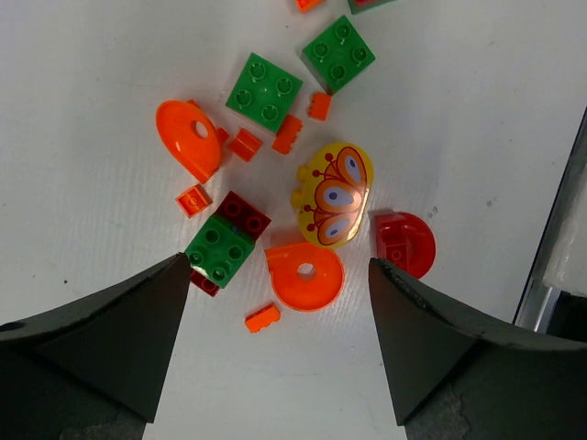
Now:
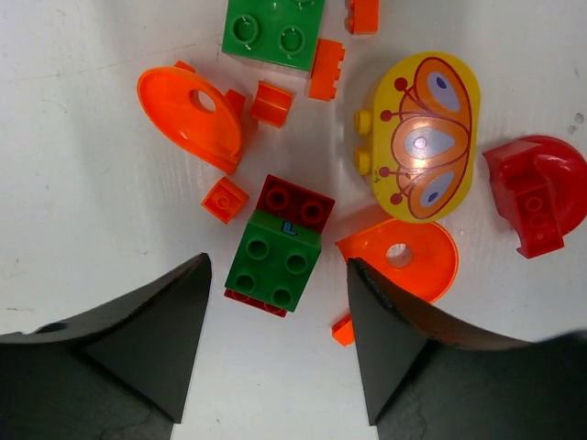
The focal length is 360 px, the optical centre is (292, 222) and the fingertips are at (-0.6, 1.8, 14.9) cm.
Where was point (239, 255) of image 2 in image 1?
[197, 237]
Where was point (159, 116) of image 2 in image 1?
[164, 130]
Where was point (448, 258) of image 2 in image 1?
[337, 279]
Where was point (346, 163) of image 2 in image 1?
[285, 197]
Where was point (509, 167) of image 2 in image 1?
[387, 228]
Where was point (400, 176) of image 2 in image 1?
[316, 213]
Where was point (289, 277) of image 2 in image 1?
[227, 261]
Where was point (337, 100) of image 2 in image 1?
[289, 155]
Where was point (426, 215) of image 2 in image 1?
[327, 243]
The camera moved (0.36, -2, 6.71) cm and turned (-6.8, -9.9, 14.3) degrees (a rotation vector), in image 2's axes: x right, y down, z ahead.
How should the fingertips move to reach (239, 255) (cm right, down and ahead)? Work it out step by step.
Same point in image 1: (197, 237)
Lens distortion: small
Without the rotation = (197, 237) rotated by (6.8, 9.9, -14.3) degrees = (262, 209)
Shift in y = 209 − 255 = -46 px
Pixels from centre = 209 − 222 = -13 px
Depth = (focal length × move down − pixels from centre × move ahead) / shift = (360 × (-2) − (-13) × 6.71) / (-46) = (-720 − (-87.23)) / (-46) = -632.77 / (-46) = 13.8 cm
Right of the camera = (x − centre x) × depth / focal length = (239 − 292) × 13.8 / 360 = -2.0 cm
Down from the camera = (y − centre y) × depth / focal length = (255 − 222) × 13.8 / 360 = 1.3 cm
From the fingertips = (right, down, depth) − fingertips = (-2.0, 1.3, 13.8) − (-0.6, 1.8, 14.9) = (-1.4, -0.5, -1.1) cm
Would the fingertips close on that exact spot? maybe
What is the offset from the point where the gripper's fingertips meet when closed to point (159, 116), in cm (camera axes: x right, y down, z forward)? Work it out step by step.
Same point in image 1: (164, 130)
Lens distortion: small
Without the rotation = (164, 130) rotated by (6.8, 9.9, -14.3) degrees = (204, 116)
Shift in x = 204 − 159 = 45 px
Pixels from centre = 204 − 292 = -88 px
Depth = (focal length × move right − pixels from centre × move ahead) / shift = (360 × 0.36 − (-88) × 6.71) / 45 = (129.6 − (-590.48)) / 45 = 720.08 / 45 = 16.0 cm
Right of the camera = (x − centre x) × depth / focal length = (159 − 292) × 16.0 / 360 = -5.9 cm
Down from the camera = (y − centre y) × depth / focal length = (116 − 222) × 16.0 / 360 = -4.7 cm
From the fingertips = (right, down, depth) − fingertips = (-5.9, -4.7, 16.0) − (-0.6, 1.8, 14.9) = (-5.3, -6.5, 1.1) cm
Would the fingertips close on that exact spot? no
